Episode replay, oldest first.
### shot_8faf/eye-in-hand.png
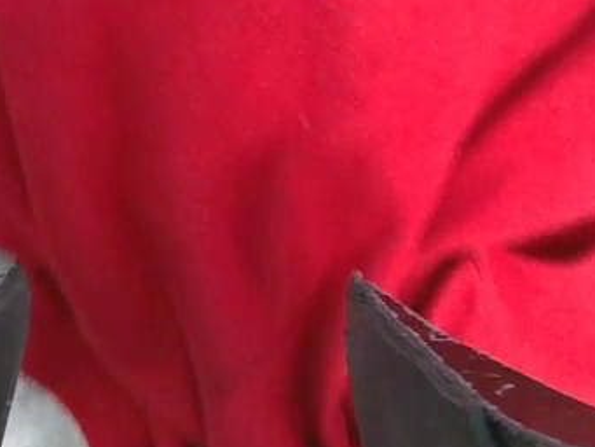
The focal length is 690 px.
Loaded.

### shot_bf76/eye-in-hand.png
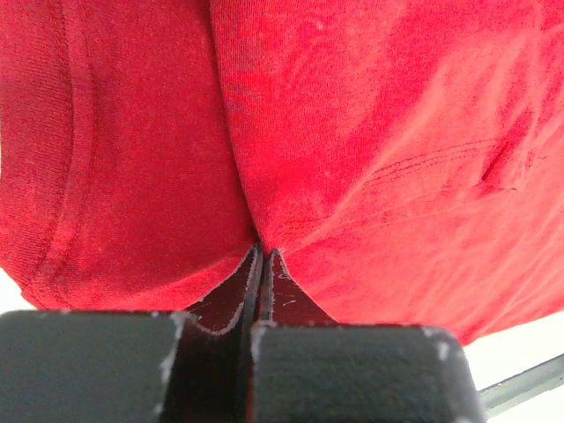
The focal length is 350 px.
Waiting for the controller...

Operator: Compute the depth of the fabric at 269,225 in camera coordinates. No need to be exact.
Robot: 16 cm.
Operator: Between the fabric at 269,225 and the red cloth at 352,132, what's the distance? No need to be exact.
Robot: 6 cm.
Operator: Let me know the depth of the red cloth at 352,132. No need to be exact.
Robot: 15 cm.
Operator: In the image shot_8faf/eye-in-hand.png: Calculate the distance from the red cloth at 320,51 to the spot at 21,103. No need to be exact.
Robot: 7 cm.
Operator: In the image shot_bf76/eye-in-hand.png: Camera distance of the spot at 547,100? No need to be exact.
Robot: 18 cm.
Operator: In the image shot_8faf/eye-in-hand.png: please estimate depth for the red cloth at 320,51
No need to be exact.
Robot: 16 cm.
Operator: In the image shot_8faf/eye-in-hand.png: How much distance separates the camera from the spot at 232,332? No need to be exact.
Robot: 16 cm.
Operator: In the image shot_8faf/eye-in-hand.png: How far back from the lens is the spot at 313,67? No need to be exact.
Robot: 16 cm.
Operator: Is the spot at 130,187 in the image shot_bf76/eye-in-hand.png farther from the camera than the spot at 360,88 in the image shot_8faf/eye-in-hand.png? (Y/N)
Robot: N.
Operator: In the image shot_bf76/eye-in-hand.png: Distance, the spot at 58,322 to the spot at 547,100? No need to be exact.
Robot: 23 cm.
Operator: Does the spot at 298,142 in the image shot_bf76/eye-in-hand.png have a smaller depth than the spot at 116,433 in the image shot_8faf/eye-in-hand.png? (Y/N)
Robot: Y.
